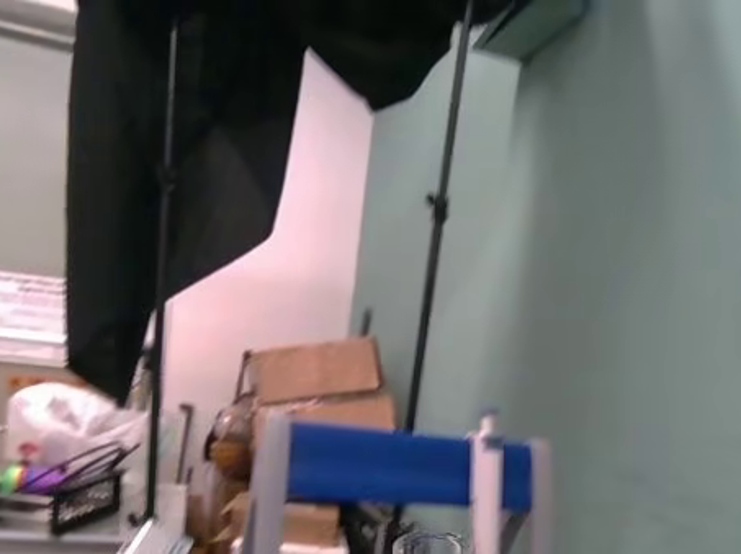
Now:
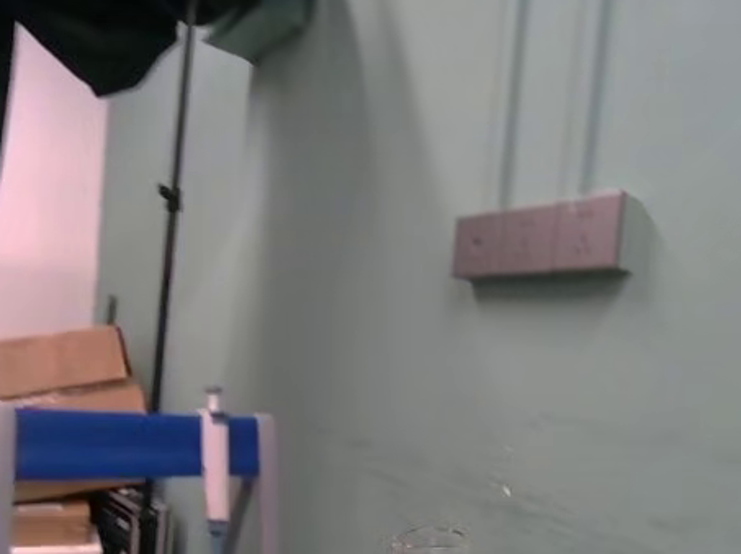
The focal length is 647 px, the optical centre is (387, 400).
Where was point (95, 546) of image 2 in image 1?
[342, 549]
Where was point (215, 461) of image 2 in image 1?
[486, 492]
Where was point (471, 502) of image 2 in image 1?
out of view
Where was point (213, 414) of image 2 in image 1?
[486, 439]
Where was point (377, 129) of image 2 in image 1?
[670, 117]
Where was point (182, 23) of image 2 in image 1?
[458, 27]
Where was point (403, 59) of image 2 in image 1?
[710, 30]
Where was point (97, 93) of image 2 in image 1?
[373, 108]
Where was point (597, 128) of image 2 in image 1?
out of view
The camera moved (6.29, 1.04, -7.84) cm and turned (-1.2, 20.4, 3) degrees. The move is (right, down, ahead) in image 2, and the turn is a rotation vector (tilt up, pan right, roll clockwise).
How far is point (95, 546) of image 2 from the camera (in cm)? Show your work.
Match in image 1: (342, 549)
Lens distortion: small
Without the rotation = (342, 549) rotated by (1.2, -20.4, -3) degrees = (103, 557)
Disparity in y = 557 − 546 = 11 px
Pixels from centre = 557 − 400 = 157 px
Depth = (focal length × move down − pixels from centre × move ahead) / disparity = (647 × 1.04 − 157 × (-7.84)) / 11 = (672.88 − (-1230.88)) / 11 = 1903.76 / 11 = 173.1 cm
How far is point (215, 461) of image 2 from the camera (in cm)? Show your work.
Match in image 1: (486, 492)
Lens distortion: small
Without the rotation = (486, 492) rotated by (1.2, -20.4, -3) degrees = (258, 480)
Disparity in x = 258 − 215 = 43 px
Pixels from centre = 258 − 387 = -129 px
Depth = (focal length × move right − pixels from centre × move ahead) / disparity = (647 × 6.29 − (-129) × (-7.84)) / 43 = (4069.63 − 1011.36) / 43 = 3058.27 / 43 = 71.1 cm
